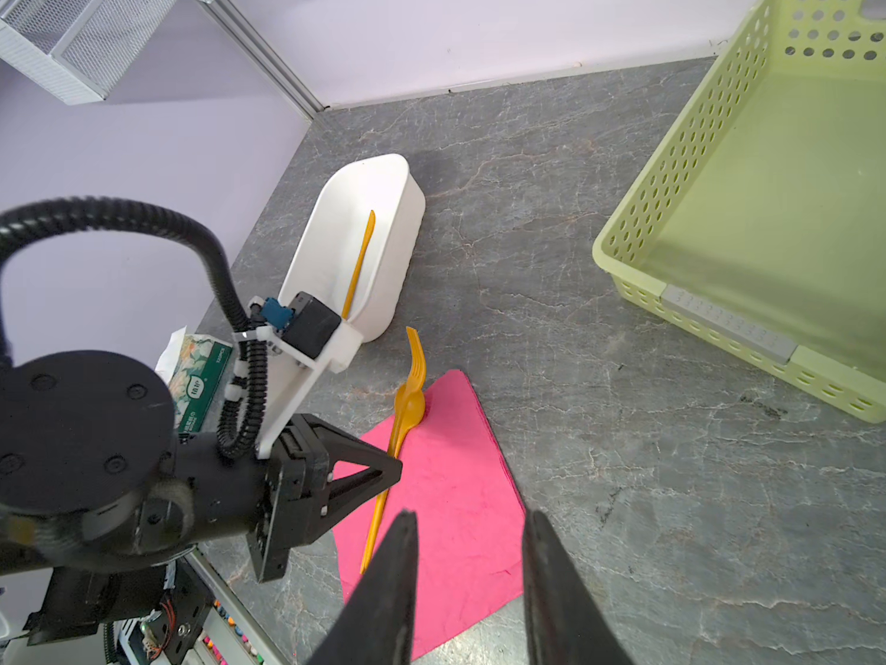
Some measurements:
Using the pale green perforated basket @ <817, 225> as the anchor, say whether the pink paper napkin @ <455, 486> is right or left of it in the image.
left

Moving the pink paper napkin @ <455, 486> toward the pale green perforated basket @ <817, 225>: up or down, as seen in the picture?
up

